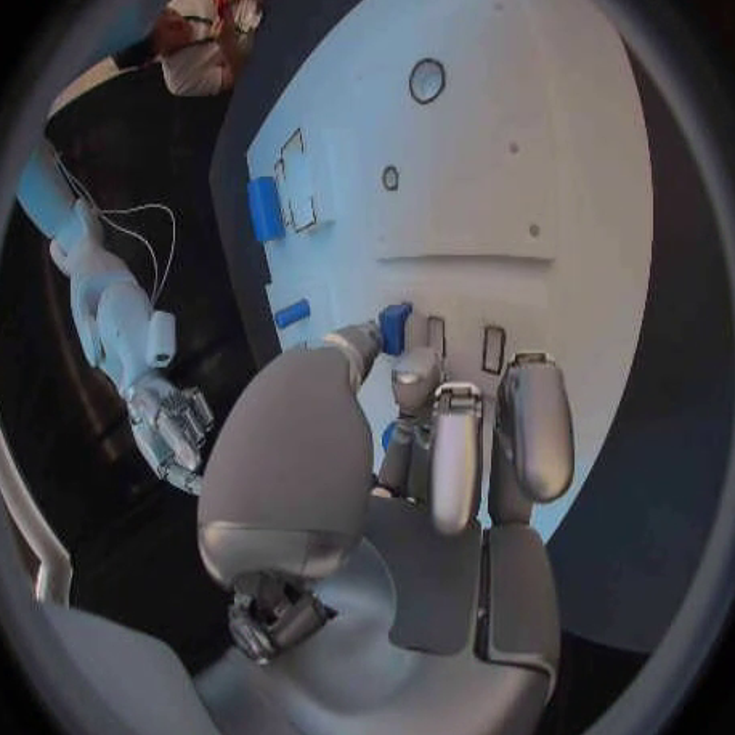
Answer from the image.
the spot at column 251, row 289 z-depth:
41.9 cm
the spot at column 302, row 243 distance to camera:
21.4 cm
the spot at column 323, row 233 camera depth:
18.5 cm
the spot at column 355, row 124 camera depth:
11.4 cm
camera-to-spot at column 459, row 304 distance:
11.7 cm
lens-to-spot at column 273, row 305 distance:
30.4 cm
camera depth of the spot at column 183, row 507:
69.7 cm
